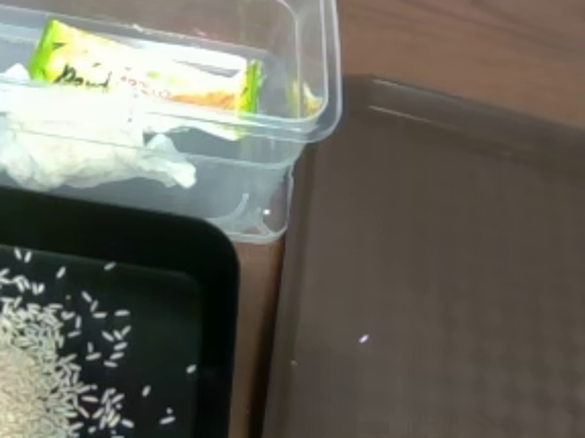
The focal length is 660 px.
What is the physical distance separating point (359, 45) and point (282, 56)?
11.2 cm

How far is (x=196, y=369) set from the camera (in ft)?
1.039

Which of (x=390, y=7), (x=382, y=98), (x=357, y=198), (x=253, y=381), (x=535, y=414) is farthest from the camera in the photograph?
(x=390, y=7)

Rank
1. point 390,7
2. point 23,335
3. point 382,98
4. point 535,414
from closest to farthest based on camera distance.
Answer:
1. point 23,335
2. point 535,414
3. point 382,98
4. point 390,7

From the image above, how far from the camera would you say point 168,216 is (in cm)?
31.2

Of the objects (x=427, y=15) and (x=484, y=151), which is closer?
(x=484, y=151)

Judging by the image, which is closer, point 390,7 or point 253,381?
point 253,381

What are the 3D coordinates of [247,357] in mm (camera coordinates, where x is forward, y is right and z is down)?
(329, -23, 70)

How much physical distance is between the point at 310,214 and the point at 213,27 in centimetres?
12.2

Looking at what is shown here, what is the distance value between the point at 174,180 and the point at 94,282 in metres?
0.068

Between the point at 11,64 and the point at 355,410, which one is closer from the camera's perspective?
the point at 355,410

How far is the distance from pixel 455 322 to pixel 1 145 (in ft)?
0.828

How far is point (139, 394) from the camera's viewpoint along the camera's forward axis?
0.990ft

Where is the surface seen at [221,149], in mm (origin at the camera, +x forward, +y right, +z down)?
(286, -32, -30)

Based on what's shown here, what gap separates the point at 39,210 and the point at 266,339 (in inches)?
5.10

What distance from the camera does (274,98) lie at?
0.384 m

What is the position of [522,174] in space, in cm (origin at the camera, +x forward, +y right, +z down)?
(44.8, 14.5, -2.8)

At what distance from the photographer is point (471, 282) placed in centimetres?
39.1

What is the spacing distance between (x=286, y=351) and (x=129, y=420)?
0.086 m

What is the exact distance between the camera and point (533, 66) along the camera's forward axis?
0.512m

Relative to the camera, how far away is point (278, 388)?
32.3 centimetres

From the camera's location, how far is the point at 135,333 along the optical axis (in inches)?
12.47

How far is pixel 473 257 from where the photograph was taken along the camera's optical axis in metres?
0.402
